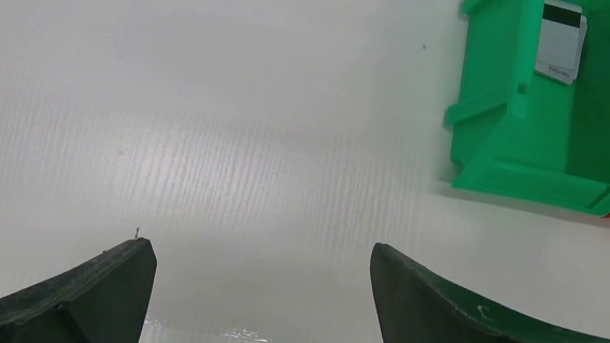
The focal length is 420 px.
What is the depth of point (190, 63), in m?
0.293
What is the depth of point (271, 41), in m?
0.303
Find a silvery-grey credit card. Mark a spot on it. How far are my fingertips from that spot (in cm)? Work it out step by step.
Where the fingertips would meet: at (260, 247), depth ≈ 15.0 cm
Silvery-grey credit card: at (559, 39), depth ≈ 32.6 cm
Forward = object depth − fingertip depth = 32.6 − 15.0 = 17.6 cm
Right of the fingertips ≈ 22.9 cm
Down from the fingertips ≈ -14.4 cm
Straight-line distance = √(forward² + right² + down²) = √(17.6² + 22.9² + (-14.4)²) = 32.3 cm
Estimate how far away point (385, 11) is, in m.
0.317
